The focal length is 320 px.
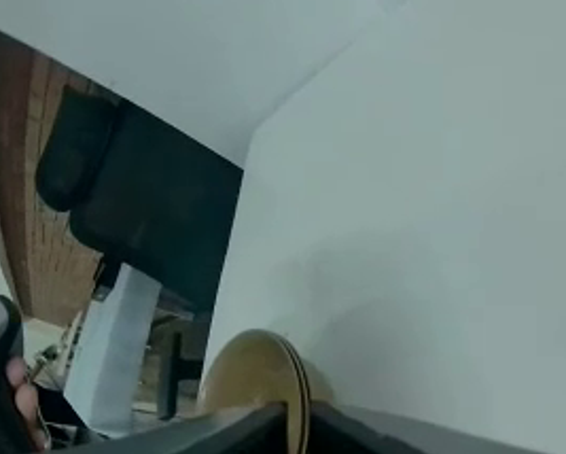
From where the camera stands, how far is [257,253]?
0.367m

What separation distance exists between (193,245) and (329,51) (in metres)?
0.614

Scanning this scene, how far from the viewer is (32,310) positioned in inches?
134.19

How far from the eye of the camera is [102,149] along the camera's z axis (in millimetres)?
747

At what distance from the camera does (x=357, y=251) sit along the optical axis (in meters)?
0.246

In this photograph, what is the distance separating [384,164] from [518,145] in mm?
110

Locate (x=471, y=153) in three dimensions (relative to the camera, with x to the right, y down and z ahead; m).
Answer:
(0.128, -0.052, 0.198)

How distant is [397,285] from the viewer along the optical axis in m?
0.203

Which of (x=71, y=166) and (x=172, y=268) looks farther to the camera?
(x=172, y=268)

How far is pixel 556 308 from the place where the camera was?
12.1 cm

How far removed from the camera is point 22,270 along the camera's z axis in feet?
6.937

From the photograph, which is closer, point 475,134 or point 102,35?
point 475,134

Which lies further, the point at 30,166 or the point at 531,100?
the point at 30,166

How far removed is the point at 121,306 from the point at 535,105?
1165mm

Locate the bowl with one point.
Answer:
(253, 368)

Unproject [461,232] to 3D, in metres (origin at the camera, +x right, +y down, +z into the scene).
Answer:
(0.110, 0.002, 0.182)

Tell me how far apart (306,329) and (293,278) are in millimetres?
55

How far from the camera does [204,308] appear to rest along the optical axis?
3.229 ft
